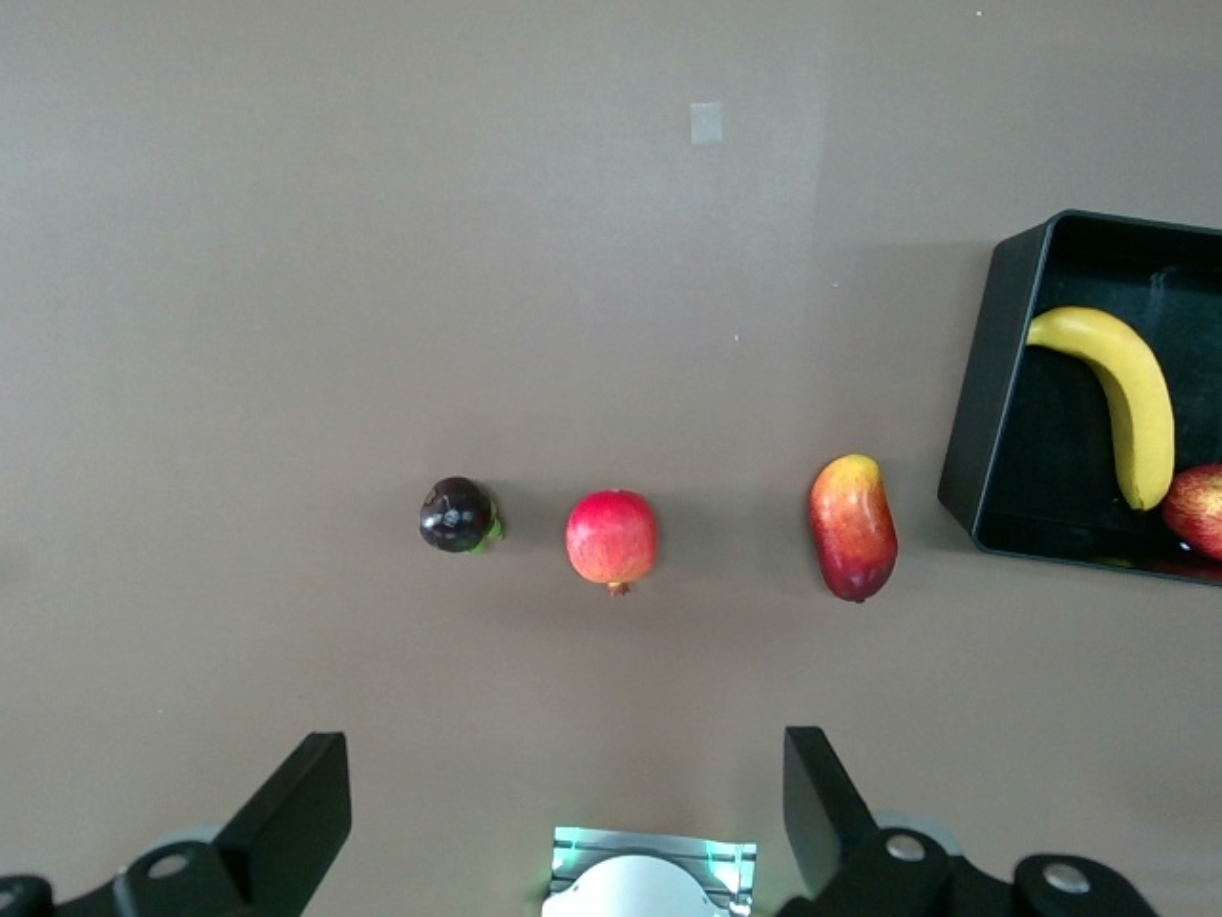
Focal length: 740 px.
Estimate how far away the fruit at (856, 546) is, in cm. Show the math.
Real span ~ 11.2 cm
Endpoints: (836, 461), (869, 597)
Span in pixels = sqrt((869 - 836)**2 + (597 - 461)**2) = 140 px
Depth = focal length * real span / span in pixels = 740 * 11.2 / 140 = 59.2 cm
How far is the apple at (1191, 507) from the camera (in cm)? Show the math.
Real span ~ 6.3 cm
Endpoints: (1191, 469), (1191, 547)
Span in pixels = 547 - 469 = 78 px
Depth = focal length * real span / span in pixels = 740 * 6.3 / 78 = 59.8 cm
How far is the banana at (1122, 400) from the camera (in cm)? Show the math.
Real span ~ 16.5 cm
Endpoints: (1064, 306), (1171, 477)
Span in pixels = sqrt((1171 - 1064)**2 + (477 - 306)**2) = 202 px
Depth = focal length * real span / span in pixels = 740 * 16.5 / 202 = 60.4 cm
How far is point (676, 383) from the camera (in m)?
0.618
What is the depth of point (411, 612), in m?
0.673
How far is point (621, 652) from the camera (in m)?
0.670
